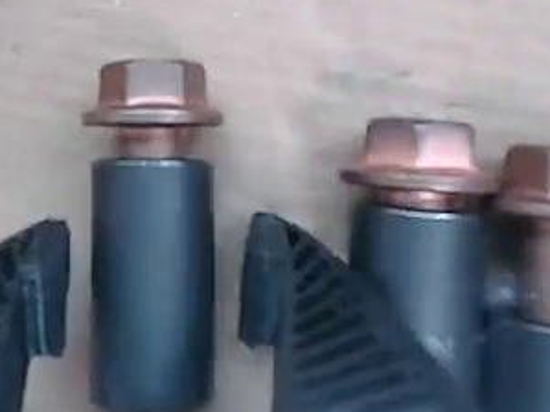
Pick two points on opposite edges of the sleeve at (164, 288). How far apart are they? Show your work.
Real size: about 1.9 cm
Edges: (92, 288), (214, 288)
Size in the image = 214 - 92 = 122 px
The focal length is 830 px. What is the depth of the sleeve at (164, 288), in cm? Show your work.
Distance from the camera = focal length * real size / size in the image = 830 * 1.9 / 122 = 12.9 cm
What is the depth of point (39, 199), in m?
0.153
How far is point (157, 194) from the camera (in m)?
0.128
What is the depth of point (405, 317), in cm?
11.8
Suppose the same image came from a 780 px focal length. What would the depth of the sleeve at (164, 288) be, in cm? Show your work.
Distance from the camera = focal length * real size / size in the image = 780 * 1.9 / 122 = 12.1 cm
